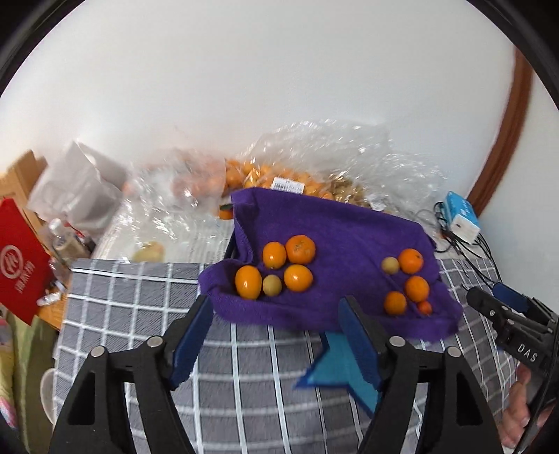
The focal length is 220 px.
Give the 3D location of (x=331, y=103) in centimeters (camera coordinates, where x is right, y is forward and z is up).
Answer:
(11.0, 35.6, 27.8)

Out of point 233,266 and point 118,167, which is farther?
point 118,167

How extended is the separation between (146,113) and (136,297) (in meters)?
0.385

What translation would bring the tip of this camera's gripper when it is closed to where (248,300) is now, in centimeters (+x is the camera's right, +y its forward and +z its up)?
(-2.8, 8.2, -2.4)

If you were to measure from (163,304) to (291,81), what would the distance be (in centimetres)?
42.7

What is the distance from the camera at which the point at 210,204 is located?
0.997 ft

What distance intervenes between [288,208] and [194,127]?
27.1cm

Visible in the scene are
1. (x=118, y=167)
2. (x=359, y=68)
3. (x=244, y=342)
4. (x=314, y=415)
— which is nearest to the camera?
(x=314, y=415)

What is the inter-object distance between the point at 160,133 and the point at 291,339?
47.3 centimetres

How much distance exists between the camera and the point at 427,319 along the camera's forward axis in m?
0.211

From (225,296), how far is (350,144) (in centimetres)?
37.2

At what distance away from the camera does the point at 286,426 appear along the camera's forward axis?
0.510 ft

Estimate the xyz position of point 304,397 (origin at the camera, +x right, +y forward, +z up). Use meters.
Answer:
(0.029, 0.179, -0.161)

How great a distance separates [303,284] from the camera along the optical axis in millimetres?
249

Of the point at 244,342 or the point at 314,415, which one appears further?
the point at 244,342

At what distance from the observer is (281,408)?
16.9cm

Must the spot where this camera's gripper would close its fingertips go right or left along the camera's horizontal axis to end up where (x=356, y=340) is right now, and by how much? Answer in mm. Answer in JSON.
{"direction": "right", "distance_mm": 35}

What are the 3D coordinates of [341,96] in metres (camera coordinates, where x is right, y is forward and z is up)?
(0.131, 0.343, 0.292)

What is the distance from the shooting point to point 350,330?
0.295 feet

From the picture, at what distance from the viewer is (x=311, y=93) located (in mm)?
342

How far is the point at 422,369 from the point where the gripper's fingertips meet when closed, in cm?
9.4

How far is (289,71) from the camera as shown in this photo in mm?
310

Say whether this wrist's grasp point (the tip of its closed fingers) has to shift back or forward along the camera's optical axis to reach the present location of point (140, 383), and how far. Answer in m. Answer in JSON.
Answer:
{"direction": "back", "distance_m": 0.083}

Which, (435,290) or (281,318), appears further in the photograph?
(435,290)

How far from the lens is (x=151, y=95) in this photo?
31.5 cm

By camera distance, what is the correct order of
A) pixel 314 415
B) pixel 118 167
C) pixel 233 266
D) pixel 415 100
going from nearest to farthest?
pixel 314 415 < pixel 233 266 < pixel 415 100 < pixel 118 167

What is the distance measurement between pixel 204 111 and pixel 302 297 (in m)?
0.392
